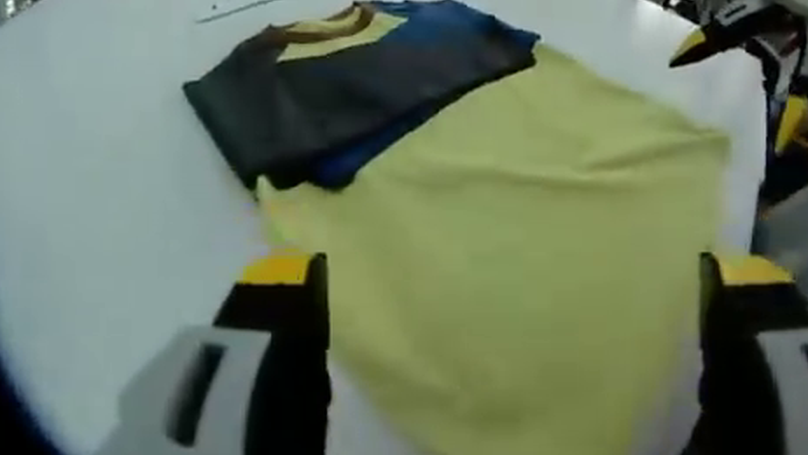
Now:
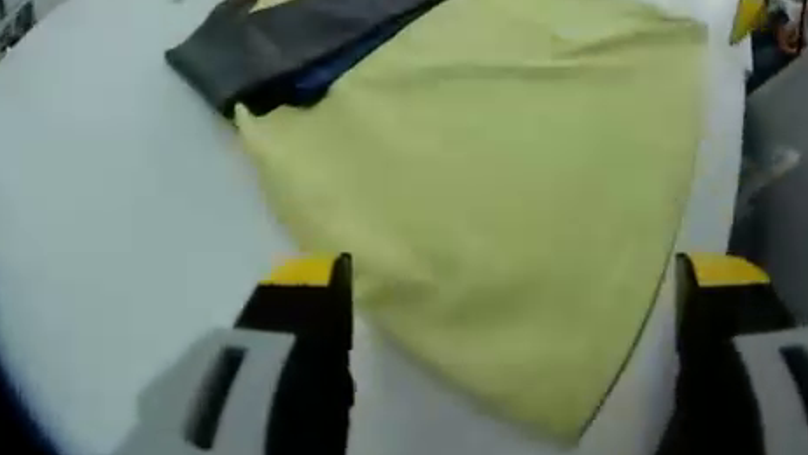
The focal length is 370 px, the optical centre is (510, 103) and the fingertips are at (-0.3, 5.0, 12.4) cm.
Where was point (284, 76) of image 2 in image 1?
[311, 155]
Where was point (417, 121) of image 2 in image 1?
[442, 228]
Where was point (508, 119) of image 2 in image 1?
[530, 235]
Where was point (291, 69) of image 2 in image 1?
[318, 148]
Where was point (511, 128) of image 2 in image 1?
[533, 245]
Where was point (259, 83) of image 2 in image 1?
[285, 158]
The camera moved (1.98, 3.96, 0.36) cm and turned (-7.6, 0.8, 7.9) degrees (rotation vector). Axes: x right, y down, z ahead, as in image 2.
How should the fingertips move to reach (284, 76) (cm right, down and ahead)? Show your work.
In image 1: (311, 155)
Lens distortion: too large to triangulate
Depth ≈ 21.2 cm
Right of the camera ≈ -15.0 cm
Down from the camera ≈ -1.8 cm
From the fingertips = (right, down, depth) - fingertips = (-15.0, -1.8, 21.2) - (-0.3, 5.0, 12.4) = (-14.7, -6.8, 8.8) cm
Would the fingertips close on that exact spot? no
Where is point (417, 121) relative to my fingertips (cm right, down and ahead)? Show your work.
In image 1: (442, 228)
Lens distortion: too large to triangulate
Depth ≈ 20.9 cm
Right of the camera = (x - centre x) × depth / focal length = (417 - 510) × 20.9 / 370 = -5.3 cm
Down from the camera = (y - centre y) × depth / focal length = (121 - 103) × 20.9 / 370 = 1.0 cm
From the fingertips = (right, down, depth) - fingertips = (-5.3, 1.0, 20.9) - (-0.3, 5.0, 12.4) = (-5.0, -4.0, 8.5) cm
Would the fingertips close on that exact spot? no
